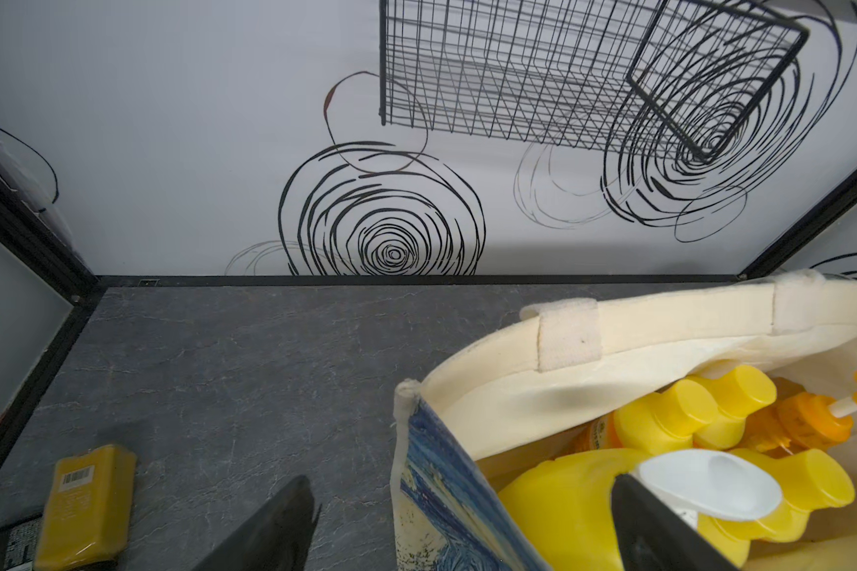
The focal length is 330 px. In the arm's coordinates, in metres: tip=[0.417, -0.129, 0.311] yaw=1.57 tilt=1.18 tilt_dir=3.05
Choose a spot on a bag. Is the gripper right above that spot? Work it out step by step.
Bag: at (502, 405)
Where the gripper would land: (401, 564)
Gap right in the image ≈ 0.037 m
Gap up in the image ≈ 0.054 m
Image right, in the arm's axes = (cos(yaw), sin(yaw)) = (cos(1.57), sin(1.57)) = (0.001, 1.000)
Image up, in the arm's axes = (-sin(yaw), cos(yaw)) = (-1.000, 0.001)
Move = gap right × image right + gap up × image up = 0.037 × (0.001, 1.000) + 0.054 × (-1.000, 0.001) = (-0.054, 0.037) m
New position = tip + move = (0.417, -0.129) + (-0.054, 0.037) = (0.363, -0.092) m
Length of the move = √((-0.054)² + 0.037²) = 0.065 m
Lined up (within 0.02 m)? 0.065 ≥ 0.02, so no
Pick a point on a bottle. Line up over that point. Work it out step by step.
Bottle: at (742, 391)
Where the gripper would land: (401, 564)
Gap right in the image ≈ 0.204 m
Gap up in the image ≈ 0.074 m
Image right, in the arm's axes = (cos(yaw), sin(yaw)) = (cos(1.57), sin(1.57)) = (0.001, 1.000)
Image up, in the arm's axes = (-sin(yaw), cos(yaw)) = (-1.000, 0.001)
Move = gap right × image right + gap up × image up = 0.204 × (0.001, 1.000) + 0.074 × (-1.000, 0.001) = (-0.074, 0.204) m
New position = tip + move = (0.417, -0.129) + (-0.074, 0.204) = (0.343, 0.075) m
Length of the move = √((-0.074)² + 0.204²) = 0.217 m
Lined up before moving (within 0.02 m)? 0.217 ≥ 0.02, so no
